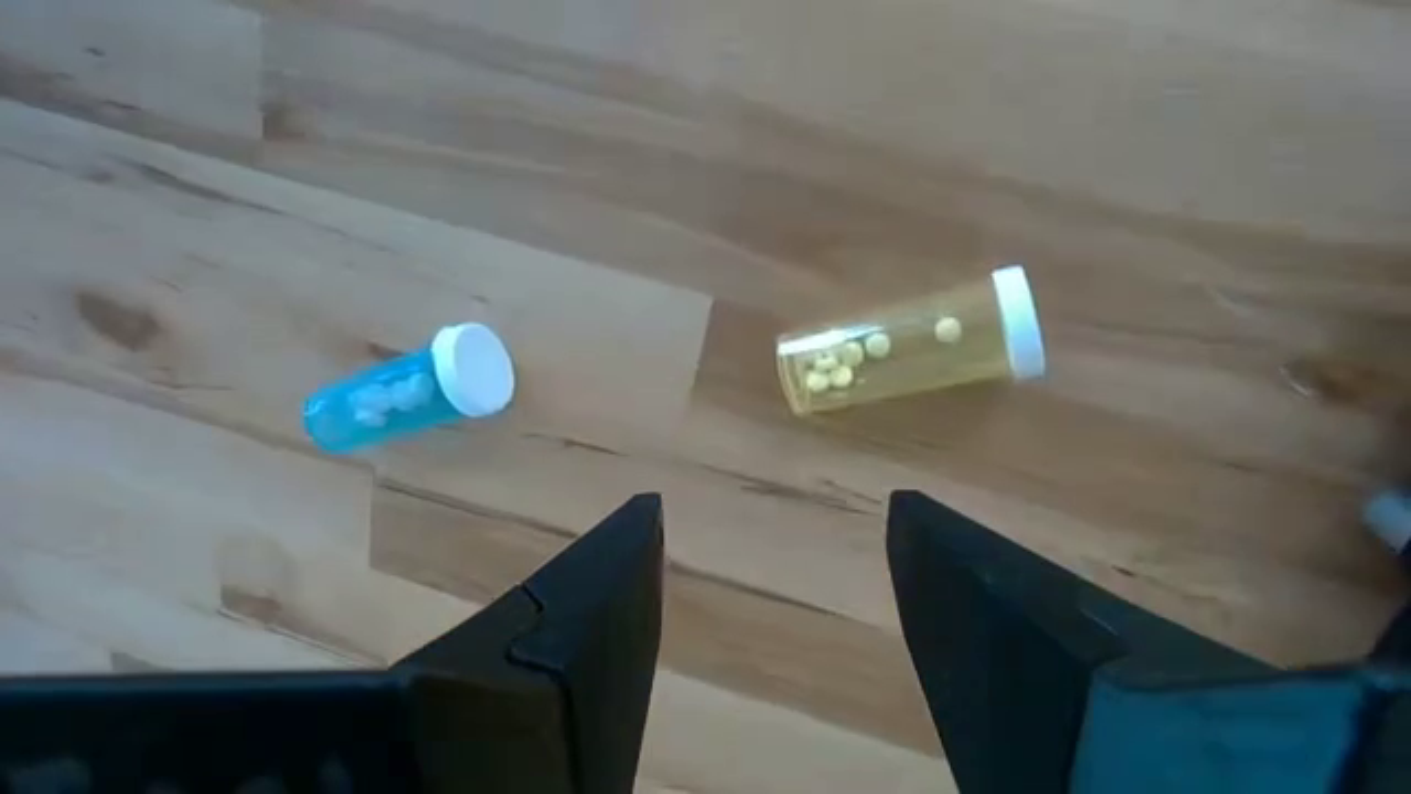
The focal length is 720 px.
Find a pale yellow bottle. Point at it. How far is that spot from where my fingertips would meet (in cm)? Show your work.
Where the fingertips would meet: at (790, 521), depth ≈ 10.9 cm
Pale yellow bottle: at (957, 338), depth ≈ 19.2 cm
Forward = object depth - fingertip depth = 19.2 - 10.9 = 8.3 cm
Right of the fingertips ≈ 5.3 cm
Down from the fingertips ≈ -3.5 cm
Straight-line distance = √(forward² + right² + down²) = √(8.3² + 5.3² + (-3.5)²) = 10.5 cm
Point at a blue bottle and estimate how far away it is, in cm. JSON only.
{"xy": [448, 382], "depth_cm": 19.8}
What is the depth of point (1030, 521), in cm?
20.6
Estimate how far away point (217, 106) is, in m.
0.208
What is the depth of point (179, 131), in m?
0.213
